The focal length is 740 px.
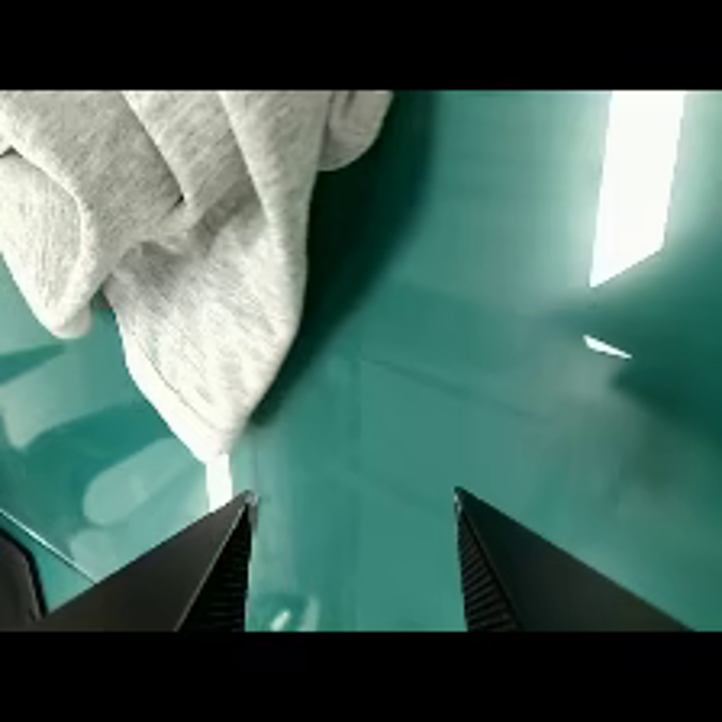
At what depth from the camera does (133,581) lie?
0.12 m

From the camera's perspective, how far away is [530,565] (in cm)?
12.3

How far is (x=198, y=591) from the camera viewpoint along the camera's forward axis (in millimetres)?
126

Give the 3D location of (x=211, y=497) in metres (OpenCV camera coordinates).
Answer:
(-0.042, 0.040, 0.305)

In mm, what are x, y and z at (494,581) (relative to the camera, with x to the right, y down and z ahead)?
(32, 32, 131)

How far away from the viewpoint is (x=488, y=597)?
13.8cm

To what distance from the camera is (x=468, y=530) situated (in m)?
0.15

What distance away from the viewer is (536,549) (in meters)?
0.13

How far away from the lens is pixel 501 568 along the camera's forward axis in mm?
127

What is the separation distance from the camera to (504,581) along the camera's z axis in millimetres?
126

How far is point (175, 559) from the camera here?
12.9 cm

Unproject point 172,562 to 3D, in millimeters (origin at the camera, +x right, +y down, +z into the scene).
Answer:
(-24, 28, 127)

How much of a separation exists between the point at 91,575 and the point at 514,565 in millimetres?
340
